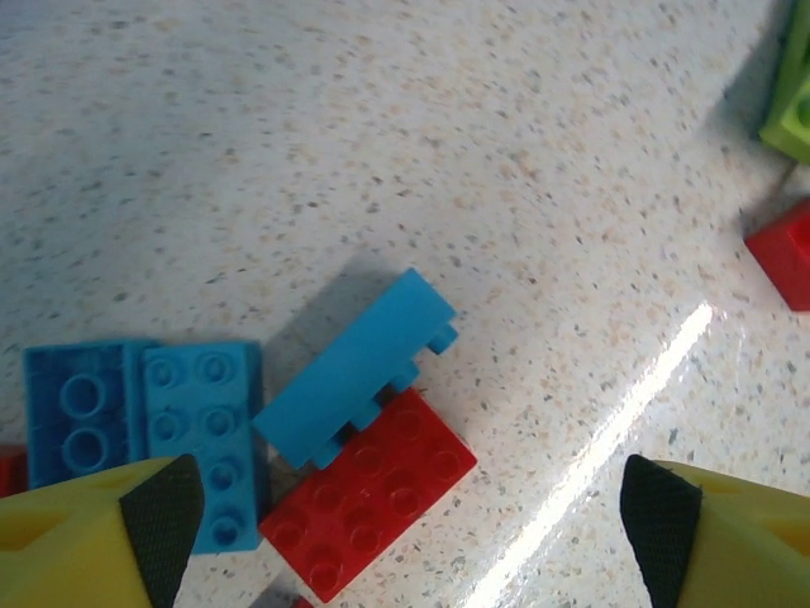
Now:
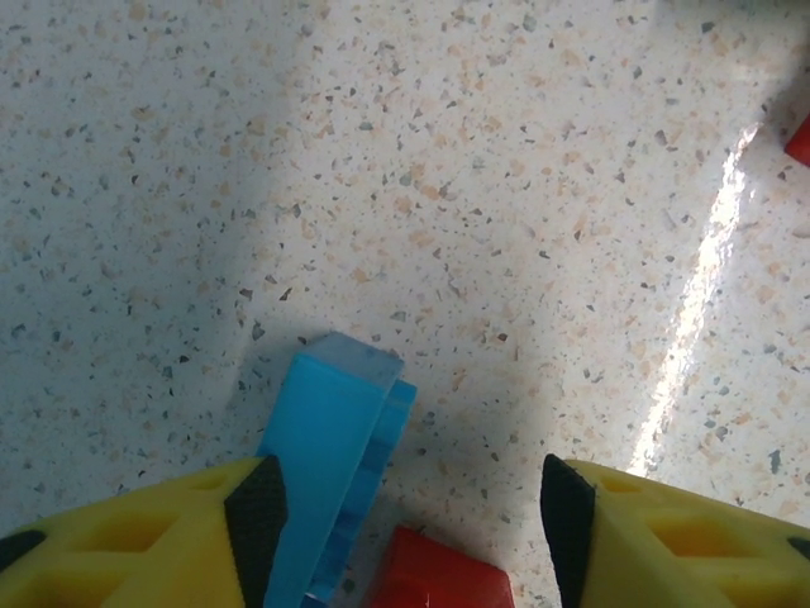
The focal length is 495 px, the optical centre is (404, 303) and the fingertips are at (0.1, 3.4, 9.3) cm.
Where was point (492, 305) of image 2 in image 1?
[534, 257]
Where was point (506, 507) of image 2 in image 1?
[488, 398]
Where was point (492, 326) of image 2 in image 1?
[529, 271]
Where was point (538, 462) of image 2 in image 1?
[522, 376]
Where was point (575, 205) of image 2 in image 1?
[610, 218]
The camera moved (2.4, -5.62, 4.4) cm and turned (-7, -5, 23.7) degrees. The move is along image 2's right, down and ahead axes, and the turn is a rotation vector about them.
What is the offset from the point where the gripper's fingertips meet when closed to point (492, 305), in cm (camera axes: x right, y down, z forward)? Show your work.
Match in image 1: (534, 257)
Lens distortion: small
Corrected for the turn = (534, 257) rotated by (7, 5, -23.7) degrees = (540, 134)
Disparity in y = 134 - 305 = -171 px
Pixels from centre = 134 - 303 = -169 px
Depth = (focal length * move down - pixels from centre * move ahead) / disparity = (495 * (-5.62) - (-169) * 4.4) / (-171) = (-2781.9 - (-743.6)) / (-171) = -2038.3 / (-171) = 11.9 cm
Right of the camera = (x - centre x) * depth / focal length = (492 - 404) * 11.9 / 495 = 2.1 cm
Down from the camera = (y - centre y) * depth / focal length = (305 - 303) * 11.9 / 495 = 0.0 cm
Offset = (right, down, depth) - fingertips = (2.1, 0.0, 11.9) - (0.1, 3.4, 9.3) = (2.0, -3.4, 2.6) cm
Between the fingers? no
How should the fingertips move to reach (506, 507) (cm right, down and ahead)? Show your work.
Match in image 1: (488, 398)
Lens distortion: small
Corrected for the turn = (488, 398) rotated by (7, 5, -23.7) degrees = (550, 289)
Disparity in y = 289 - 507 = -218 px
Pixels from centre = 289 - 303 = -14 px
Depth = (focal length * move down - pixels from centre * move ahead) / disparity = (495 * (-5.62) - (-14) * 4.4) / (-218) = (-2781.9 - (-61.6)) / (-218) = -2720.3 / (-218) = 12.5 cm
Right of the camera = (x - centre x) * depth / focal length = (506 - 404) * 12.5 / 495 = 2.6 cm
Down from the camera = (y - centre y) * depth / focal length = (507 - 303) * 12.5 / 495 = 5.2 cm
Offset = (right, down, depth) - fingertips = (2.6, 5.2, 12.5) - (0.1, 3.4, 9.3) = (2.5, 1.8, 3.2) cm
Between the fingers? no
